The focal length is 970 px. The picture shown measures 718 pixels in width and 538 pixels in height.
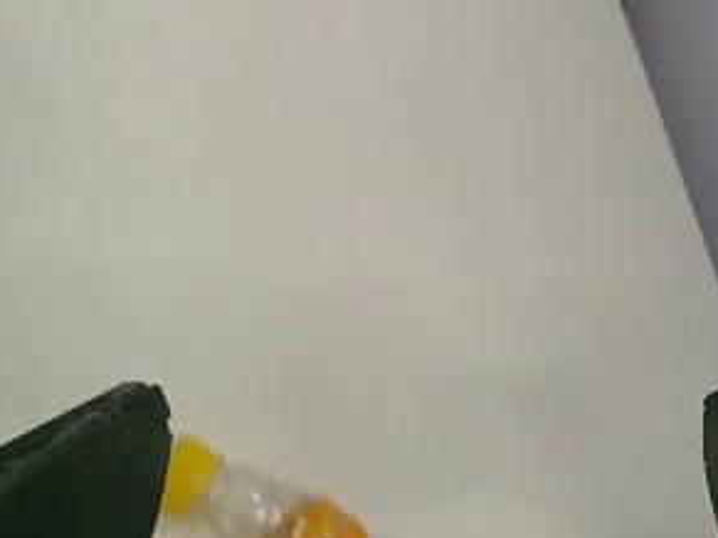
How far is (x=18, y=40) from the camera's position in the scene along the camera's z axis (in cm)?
45.1

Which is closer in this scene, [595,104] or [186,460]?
[186,460]

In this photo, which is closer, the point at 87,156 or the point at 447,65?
the point at 87,156

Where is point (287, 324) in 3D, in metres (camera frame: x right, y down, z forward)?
(-0.034, 0.028, 0.487)

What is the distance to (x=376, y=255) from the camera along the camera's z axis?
0.547 m

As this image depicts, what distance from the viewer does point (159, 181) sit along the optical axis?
471mm

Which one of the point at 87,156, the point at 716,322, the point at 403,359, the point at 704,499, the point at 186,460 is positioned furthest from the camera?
the point at 716,322

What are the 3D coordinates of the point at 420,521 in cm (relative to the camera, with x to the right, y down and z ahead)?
(3.2, 12.9, 49.1)

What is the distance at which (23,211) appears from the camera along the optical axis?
42.0 centimetres

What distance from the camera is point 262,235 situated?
0.498 m

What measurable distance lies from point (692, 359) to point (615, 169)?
16.5 cm

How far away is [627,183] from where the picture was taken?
77.5 centimetres

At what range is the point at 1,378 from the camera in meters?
0.386

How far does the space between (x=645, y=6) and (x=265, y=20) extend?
1.916 ft

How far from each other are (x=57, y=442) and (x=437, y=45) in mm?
589

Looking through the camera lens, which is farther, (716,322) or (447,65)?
(716,322)

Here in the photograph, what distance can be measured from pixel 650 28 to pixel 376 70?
0.501 metres

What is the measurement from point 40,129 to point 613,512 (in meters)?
0.399

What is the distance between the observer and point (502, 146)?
0.672 m

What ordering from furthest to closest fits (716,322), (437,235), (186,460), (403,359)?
(716,322) > (437,235) > (403,359) > (186,460)

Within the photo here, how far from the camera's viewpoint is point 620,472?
61.7 centimetres

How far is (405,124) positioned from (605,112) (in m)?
0.262

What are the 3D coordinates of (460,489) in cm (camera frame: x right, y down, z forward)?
(5.5, 12.0, 51.8)
